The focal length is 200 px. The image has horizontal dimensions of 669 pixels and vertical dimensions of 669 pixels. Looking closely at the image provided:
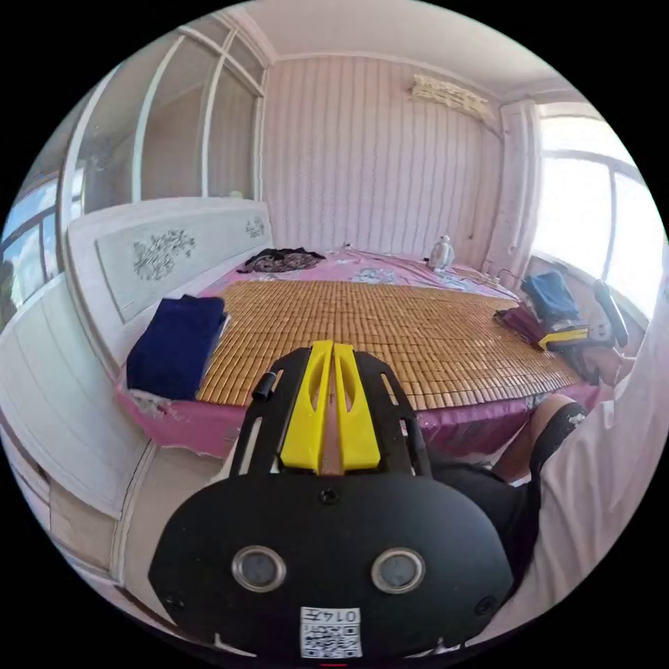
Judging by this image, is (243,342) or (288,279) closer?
(243,342)

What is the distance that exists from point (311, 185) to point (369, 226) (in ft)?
2.747

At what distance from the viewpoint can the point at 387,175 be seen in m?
1.700

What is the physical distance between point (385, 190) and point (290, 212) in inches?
44.95

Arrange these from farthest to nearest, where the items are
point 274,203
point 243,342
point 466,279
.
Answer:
point 274,203 → point 466,279 → point 243,342

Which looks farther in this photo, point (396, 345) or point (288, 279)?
point (288, 279)

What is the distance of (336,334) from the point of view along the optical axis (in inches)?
28.00

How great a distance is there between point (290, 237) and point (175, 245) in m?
1.592

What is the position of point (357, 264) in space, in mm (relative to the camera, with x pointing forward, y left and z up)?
(1641, -183, 672)

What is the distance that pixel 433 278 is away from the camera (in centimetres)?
142.1

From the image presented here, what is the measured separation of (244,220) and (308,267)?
0.821 meters

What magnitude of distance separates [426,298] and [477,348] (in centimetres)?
47.0

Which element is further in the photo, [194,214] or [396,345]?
[194,214]

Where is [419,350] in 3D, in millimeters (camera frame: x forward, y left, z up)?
(649, -289, -31)

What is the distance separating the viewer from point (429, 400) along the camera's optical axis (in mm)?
472

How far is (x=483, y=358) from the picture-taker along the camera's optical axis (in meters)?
0.612

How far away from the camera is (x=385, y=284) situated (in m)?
1.211

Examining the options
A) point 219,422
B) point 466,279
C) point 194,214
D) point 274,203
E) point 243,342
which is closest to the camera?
point 219,422

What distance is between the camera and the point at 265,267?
1395 mm

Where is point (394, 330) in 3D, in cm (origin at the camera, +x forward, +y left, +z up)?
(74.7, -22.6, 4.1)

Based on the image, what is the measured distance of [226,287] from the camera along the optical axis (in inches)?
44.37

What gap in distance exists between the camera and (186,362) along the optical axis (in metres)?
0.457

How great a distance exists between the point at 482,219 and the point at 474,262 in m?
0.602
